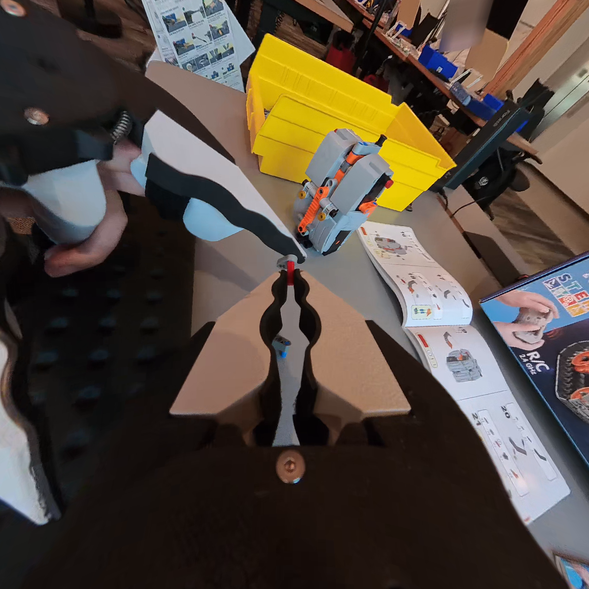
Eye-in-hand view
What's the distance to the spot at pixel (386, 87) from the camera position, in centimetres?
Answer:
Roughly 307.9 cm from the viewpoint.
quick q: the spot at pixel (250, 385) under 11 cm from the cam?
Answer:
yes
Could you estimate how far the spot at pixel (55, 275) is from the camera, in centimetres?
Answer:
Around 13.6 cm.
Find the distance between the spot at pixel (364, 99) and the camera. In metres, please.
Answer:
The spot at pixel (364, 99) sits about 0.456 m away.
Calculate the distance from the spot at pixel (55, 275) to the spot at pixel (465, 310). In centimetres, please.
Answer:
Approximately 40.6 cm.
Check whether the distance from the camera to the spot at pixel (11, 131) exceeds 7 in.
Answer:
no
